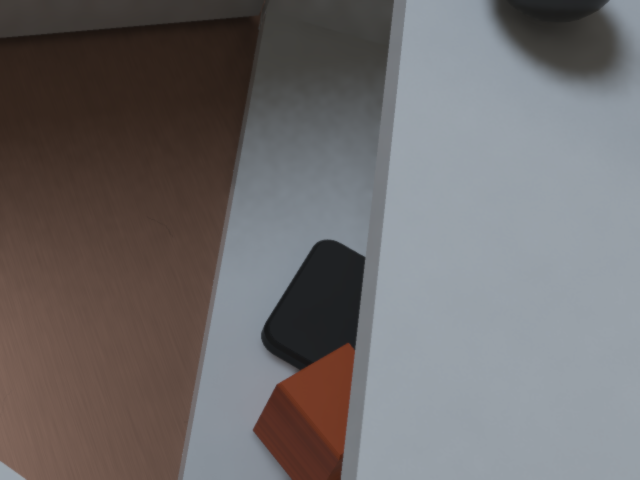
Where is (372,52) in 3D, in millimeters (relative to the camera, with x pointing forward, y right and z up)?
(851, 26, 94)

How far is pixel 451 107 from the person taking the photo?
0.457 metres

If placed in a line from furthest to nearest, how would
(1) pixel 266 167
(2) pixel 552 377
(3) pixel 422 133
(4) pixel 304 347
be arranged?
1. (1) pixel 266 167
2. (4) pixel 304 347
3. (3) pixel 422 133
4. (2) pixel 552 377

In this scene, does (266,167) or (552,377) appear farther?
(266,167)

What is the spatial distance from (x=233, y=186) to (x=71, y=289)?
0.313 ft

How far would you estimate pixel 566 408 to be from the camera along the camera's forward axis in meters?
0.408

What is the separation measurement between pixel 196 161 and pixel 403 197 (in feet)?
1.216

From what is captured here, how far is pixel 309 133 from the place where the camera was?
2.644 feet

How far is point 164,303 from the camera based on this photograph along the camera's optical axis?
2.431 feet

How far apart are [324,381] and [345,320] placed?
6.5 centimetres

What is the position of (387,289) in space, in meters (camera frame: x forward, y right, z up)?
(0.413, 0.017, -0.012)

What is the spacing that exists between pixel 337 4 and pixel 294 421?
9.97 inches

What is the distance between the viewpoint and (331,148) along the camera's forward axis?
80.4 cm

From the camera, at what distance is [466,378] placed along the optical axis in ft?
1.327

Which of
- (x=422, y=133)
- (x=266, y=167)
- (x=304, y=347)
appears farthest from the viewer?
(x=266, y=167)

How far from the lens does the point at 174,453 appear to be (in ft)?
2.291

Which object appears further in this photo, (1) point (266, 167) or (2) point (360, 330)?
(1) point (266, 167)

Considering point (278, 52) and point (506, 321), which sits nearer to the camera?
point (506, 321)

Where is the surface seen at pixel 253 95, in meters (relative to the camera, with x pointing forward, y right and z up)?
(0.810, -0.032, 0.069)

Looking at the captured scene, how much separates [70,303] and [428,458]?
1.195 feet

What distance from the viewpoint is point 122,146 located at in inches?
30.94

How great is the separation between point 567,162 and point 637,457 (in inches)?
3.55

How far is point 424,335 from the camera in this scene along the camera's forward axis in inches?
16.08
